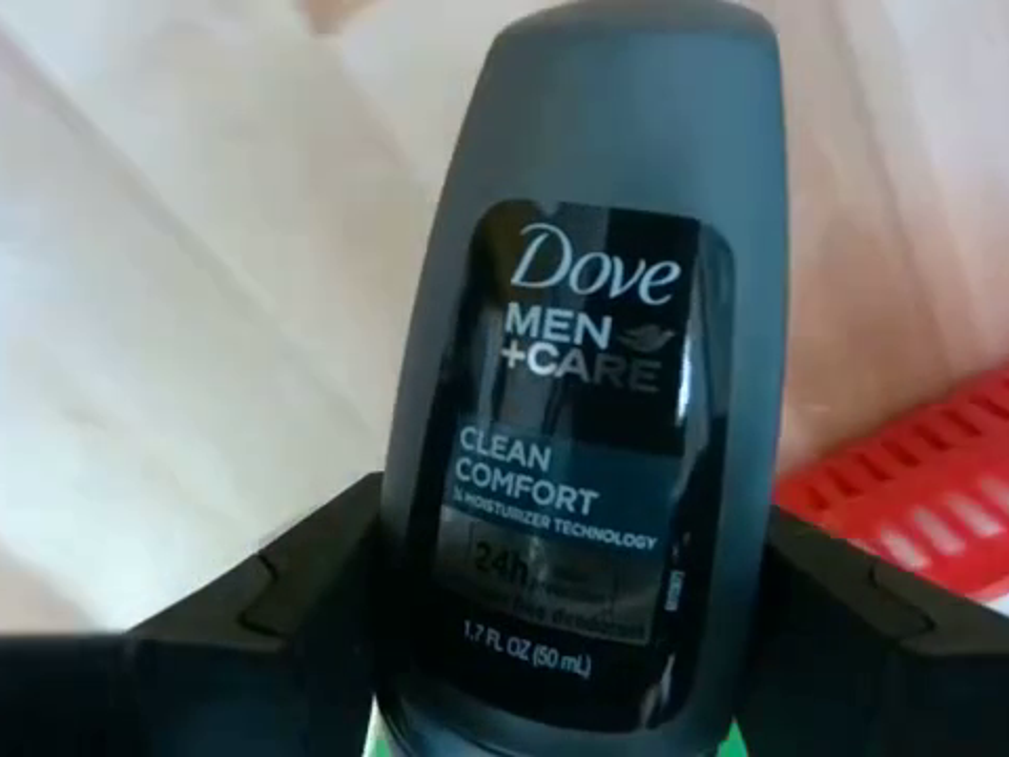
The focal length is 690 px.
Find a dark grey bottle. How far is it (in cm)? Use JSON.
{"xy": [587, 417], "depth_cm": 6.6}
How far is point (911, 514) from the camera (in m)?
0.141
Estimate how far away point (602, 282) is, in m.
0.065
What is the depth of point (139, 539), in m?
0.172
